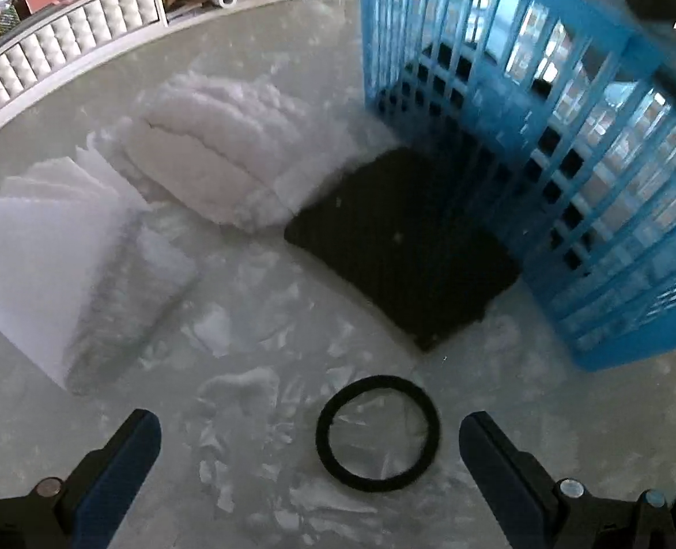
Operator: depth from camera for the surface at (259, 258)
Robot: That's 6.0 inches.
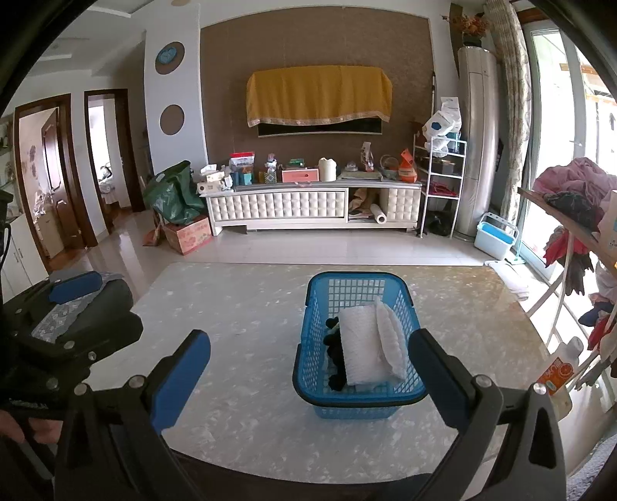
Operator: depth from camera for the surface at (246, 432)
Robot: That's 11.6 inches.
